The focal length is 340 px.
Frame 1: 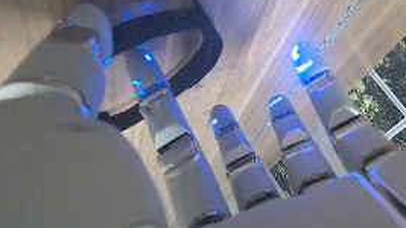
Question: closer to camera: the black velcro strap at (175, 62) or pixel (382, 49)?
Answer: The black velcro strap at (175, 62).

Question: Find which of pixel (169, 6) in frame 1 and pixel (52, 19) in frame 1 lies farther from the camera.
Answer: Pixel (169, 6) in frame 1.

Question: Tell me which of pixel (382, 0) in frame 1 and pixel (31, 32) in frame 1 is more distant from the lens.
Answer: Pixel (382, 0) in frame 1.

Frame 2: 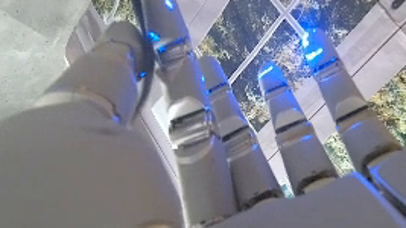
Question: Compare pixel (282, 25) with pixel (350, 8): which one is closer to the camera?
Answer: Pixel (350, 8).

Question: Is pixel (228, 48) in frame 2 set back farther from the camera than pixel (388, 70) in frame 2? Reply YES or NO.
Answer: YES.

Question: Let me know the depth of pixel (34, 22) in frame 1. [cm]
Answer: 13.2cm.

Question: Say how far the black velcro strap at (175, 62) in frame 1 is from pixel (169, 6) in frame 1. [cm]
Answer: 3.7cm.

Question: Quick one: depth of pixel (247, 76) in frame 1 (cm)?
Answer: 28.0cm.

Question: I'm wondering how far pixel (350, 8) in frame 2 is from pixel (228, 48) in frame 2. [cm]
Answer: 25.5cm.

